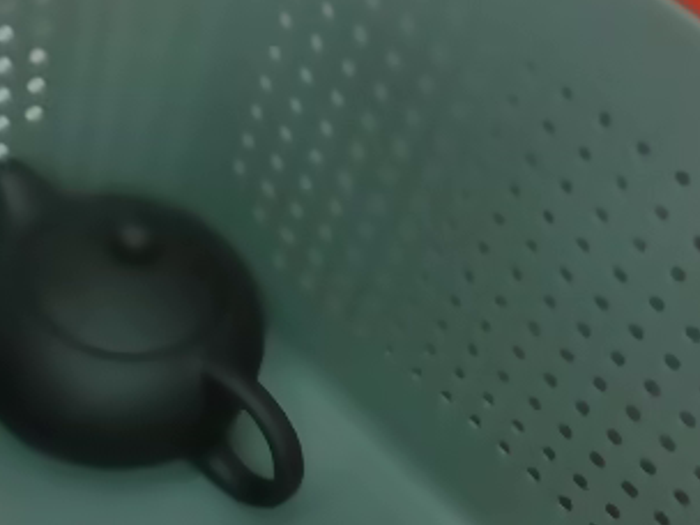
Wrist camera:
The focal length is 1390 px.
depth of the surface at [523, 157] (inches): 12.5
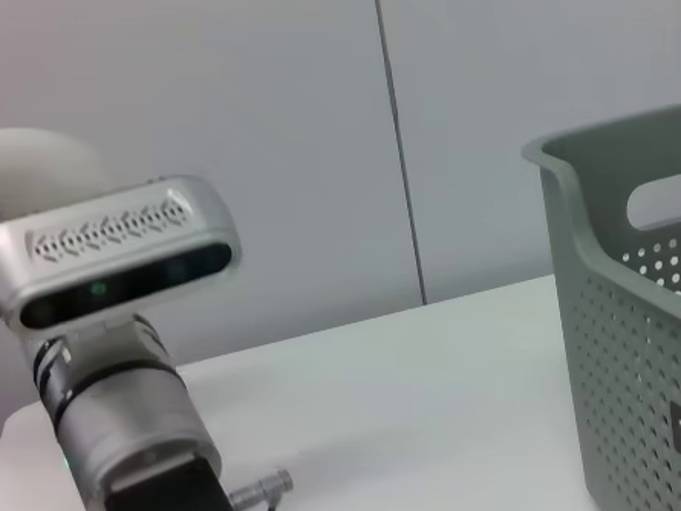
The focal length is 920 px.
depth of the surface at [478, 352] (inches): 27.9
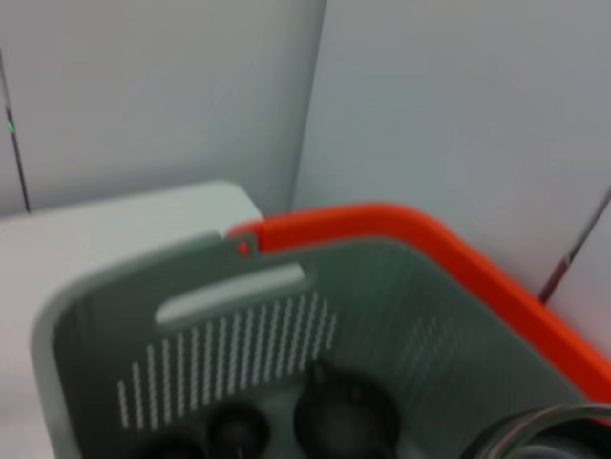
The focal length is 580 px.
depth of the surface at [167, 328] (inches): 14.2
